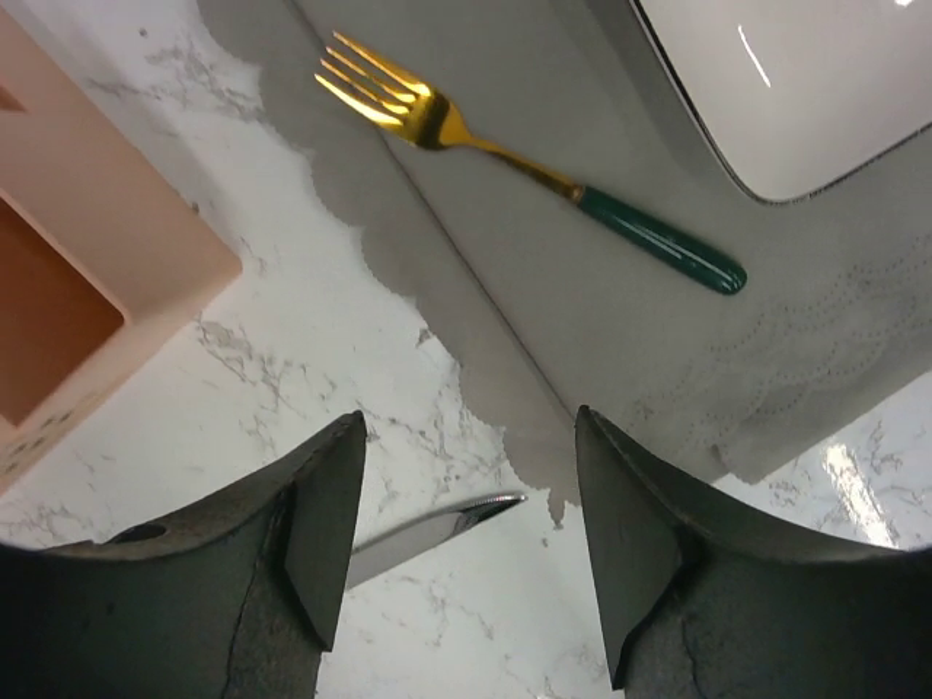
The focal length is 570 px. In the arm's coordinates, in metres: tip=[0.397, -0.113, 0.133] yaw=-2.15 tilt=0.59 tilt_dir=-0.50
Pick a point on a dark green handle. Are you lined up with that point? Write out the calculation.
Dark green handle: at (693, 258)
Spot straight below the gripper: (482, 321)
Offset right in the picture ≈ 0.089 m
Offset up in the picture ≈ 0.030 m
Picture right, in the arm's axes = (cos(yaw), sin(yaw)) = (cos(-2.15), sin(-2.15)) = (-0.547, -0.837)
Picture up, in the arm's axes = (-sin(yaw), cos(yaw)) = (0.837, -0.547)
Move = offset right × picture right + offset up × picture up = 0.089 × (-0.547, -0.837) + 0.030 × (0.837, -0.547) = (-0.024, -0.091) m
Target = tip + move = (0.397, -0.113) + (-0.024, -0.091) = (0.373, -0.204) m
Length of the move = √((-0.024)² + (-0.091)²) = 0.094 m
Lined up (within 0.02 m)? 0.094 ≥ 0.02, so no
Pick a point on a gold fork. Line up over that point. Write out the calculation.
Gold fork: at (389, 95)
Spot straight below the gripper: (482, 321)
Offset right in the picture ≈ -0.036 m
Offset up in the picture ≈ 0.094 m
Picture right, in the arm's axes = (cos(yaw), sin(yaw)) = (cos(-2.15), sin(-2.15)) = (-0.547, -0.837)
Picture up, in the arm's axes = (-sin(yaw), cos(yaw)) = (0.837, -0.547)
Move = offset right × picture right + offset up × picture up = -0.036 × (-0.547, -0.837) + 0.094 × (0.837, -0.547) = (0.098, -0.021) m
Target = tip + move = (0.397, -0.113) + (0.098, -0.021) = (0.495, -0.134) m
Length of the move = √(0.098² + (-0.021)²) = 0.100 m
Lined up to begin with (within 0.02 m)? 0.100 ≥ 0.02, so no
